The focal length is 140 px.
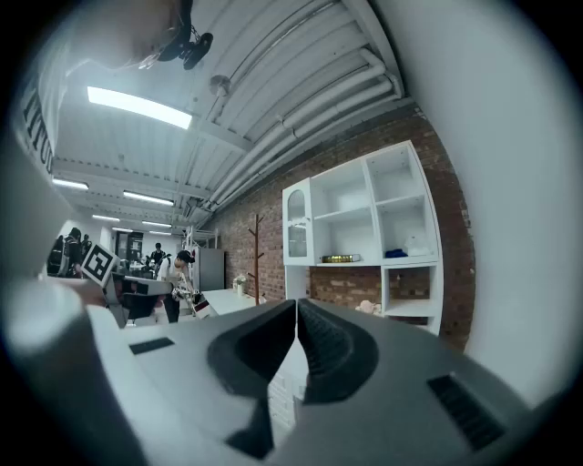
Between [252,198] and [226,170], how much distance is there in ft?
2.841

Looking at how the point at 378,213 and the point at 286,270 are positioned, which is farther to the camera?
the point at 286,270

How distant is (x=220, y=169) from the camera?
2.313 m

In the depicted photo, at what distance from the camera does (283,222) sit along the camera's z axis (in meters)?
1.137

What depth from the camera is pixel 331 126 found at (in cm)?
114.5

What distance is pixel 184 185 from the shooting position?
261.3 cm

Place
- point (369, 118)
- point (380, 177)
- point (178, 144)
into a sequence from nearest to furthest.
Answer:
point (380, 177)
point (369, 118)
point (178, 144)

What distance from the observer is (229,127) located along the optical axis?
147.5cm

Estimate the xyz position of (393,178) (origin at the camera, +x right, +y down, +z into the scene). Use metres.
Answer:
(0.699, -0.368, 0.805)

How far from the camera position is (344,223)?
1.032 m

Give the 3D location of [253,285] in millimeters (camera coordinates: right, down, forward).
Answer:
(-595, 800, 1915)

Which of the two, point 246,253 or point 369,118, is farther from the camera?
point 246,253

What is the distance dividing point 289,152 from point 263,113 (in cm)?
58.4

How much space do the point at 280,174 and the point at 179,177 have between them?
7.664ft

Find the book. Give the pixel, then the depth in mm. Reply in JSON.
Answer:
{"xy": [339, 258], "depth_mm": 872}

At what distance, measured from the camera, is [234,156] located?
6.529 feet

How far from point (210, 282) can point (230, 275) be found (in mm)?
405

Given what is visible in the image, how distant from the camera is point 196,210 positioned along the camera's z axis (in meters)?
3.437
